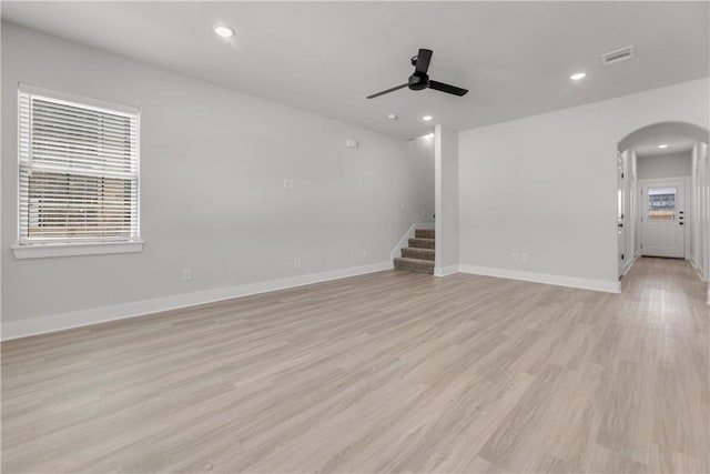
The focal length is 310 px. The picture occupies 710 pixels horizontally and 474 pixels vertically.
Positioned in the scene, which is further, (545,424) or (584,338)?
(584,338)

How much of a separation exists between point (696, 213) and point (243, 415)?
29.6 ft

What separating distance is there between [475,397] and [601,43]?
3549mm

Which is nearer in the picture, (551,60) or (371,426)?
(371,426)

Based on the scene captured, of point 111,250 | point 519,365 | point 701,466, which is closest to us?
point 701,466

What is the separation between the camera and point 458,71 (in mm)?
3604

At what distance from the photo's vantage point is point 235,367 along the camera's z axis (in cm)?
223

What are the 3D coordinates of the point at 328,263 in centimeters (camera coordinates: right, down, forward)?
(-46, 47, 544)

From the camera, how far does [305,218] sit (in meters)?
5.06

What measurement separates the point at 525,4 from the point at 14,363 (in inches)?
191

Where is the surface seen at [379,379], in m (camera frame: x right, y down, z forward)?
(0.17, 0.95, 2.06)

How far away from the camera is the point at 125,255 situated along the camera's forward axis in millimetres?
3371

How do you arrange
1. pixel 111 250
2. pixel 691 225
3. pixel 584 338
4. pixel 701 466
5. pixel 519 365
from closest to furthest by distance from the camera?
pixel 701 466 < pixel 519 365 < pixel 584 338 < pixel 111 250 < pixel 691 225

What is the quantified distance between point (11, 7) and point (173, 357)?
319 cm

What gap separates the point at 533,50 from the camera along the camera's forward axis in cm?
316

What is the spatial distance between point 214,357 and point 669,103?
6.09 meters

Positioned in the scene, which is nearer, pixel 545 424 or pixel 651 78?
pixel 545 424

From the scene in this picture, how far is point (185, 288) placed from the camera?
3.81 metres

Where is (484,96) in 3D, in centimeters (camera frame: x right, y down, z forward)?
(183, -199, 434)

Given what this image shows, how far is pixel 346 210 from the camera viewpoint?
18.7 feet

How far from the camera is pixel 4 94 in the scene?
2.74m

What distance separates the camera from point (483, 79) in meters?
3.83

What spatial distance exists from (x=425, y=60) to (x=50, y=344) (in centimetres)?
428
